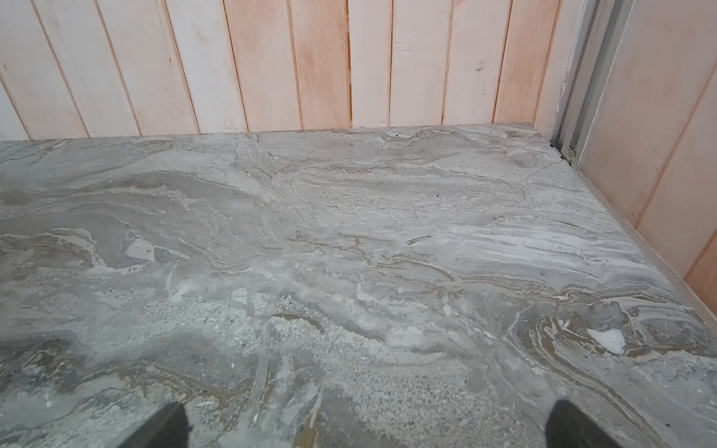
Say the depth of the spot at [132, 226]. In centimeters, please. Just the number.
34.7
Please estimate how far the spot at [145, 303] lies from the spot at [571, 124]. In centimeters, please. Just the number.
49.1
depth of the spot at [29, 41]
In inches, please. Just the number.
17.0
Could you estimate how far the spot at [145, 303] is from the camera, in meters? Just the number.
0.276
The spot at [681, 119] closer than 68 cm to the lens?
yes
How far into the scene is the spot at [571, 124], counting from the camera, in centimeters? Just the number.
45.6
